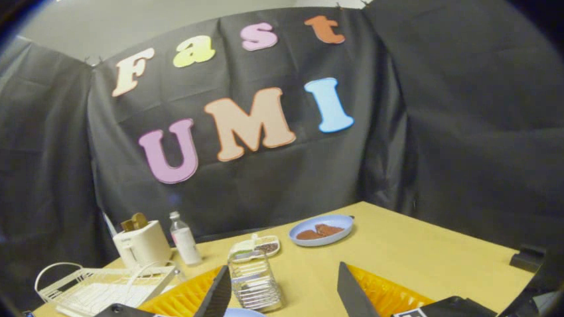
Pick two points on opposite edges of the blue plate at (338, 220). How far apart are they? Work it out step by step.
Real size: about 19.0 cm
Edge pixels: (290, 238), (352, 223)
Size in pixels = sqrt((352 - 290)^2 + (238 - 223)^2) = 64 px
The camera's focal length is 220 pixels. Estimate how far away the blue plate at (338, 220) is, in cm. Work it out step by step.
Depth = focal length * real size / size in pixels = 220 * 19.0 / 64 = 65.3 cm
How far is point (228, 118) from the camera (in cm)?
94.3
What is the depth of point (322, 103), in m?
0.943
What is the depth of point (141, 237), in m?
0.520
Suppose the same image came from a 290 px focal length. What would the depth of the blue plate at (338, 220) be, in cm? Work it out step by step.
Depth = focal length * real size / size in pixels = 290 * 19.0 / 64 = 86.1 cm
